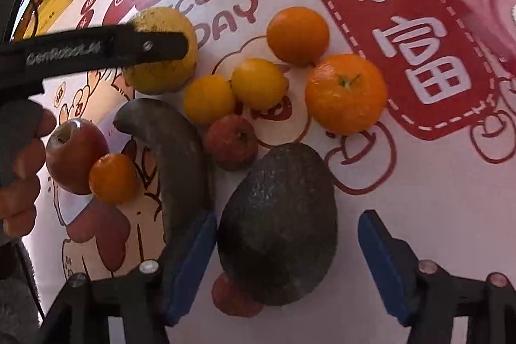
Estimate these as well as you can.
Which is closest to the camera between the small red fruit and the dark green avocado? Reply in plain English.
The dark green avocado, I think.
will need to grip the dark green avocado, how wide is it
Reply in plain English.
Just about 2.1 inches.
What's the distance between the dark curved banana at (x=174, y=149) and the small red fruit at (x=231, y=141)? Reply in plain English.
Somewhere around 1.5 inches.
